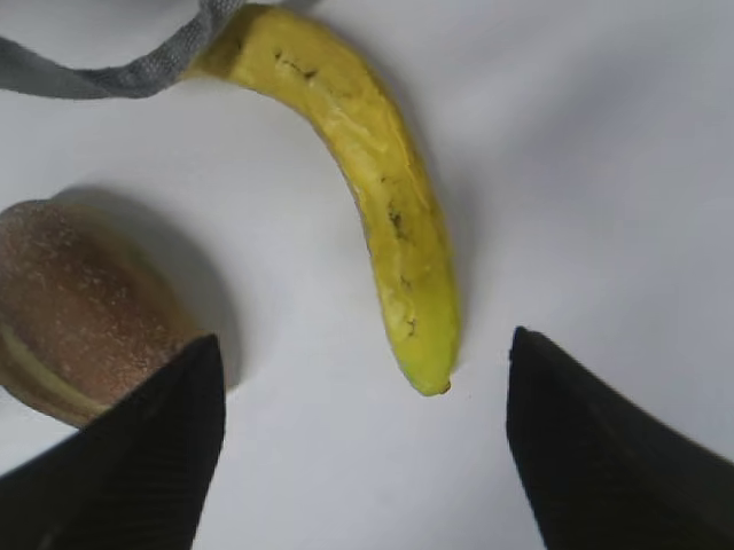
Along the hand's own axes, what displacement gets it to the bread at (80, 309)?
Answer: The TCP reaches the bread at (80, 309) after a tool-frame translation of 0.103m left, 0.032m down and 0.085m forward.
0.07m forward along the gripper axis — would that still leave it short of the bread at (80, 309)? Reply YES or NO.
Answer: YES
